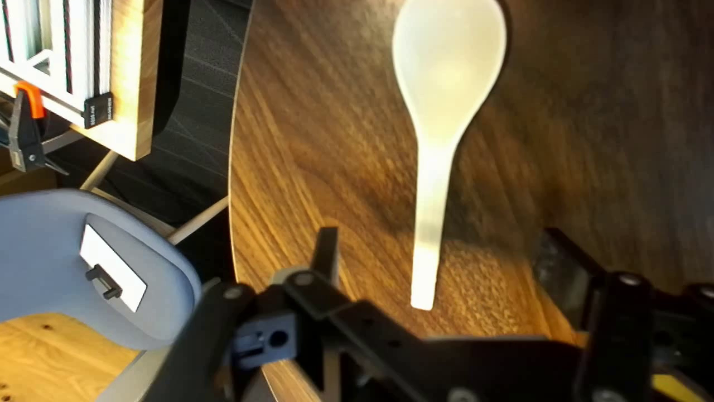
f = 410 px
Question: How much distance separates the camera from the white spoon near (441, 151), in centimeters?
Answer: 16.5 cm

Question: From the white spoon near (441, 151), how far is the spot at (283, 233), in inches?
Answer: 3.8 in

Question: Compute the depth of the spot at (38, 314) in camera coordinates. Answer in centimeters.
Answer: 172.1 cm

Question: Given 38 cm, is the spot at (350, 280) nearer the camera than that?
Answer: yes

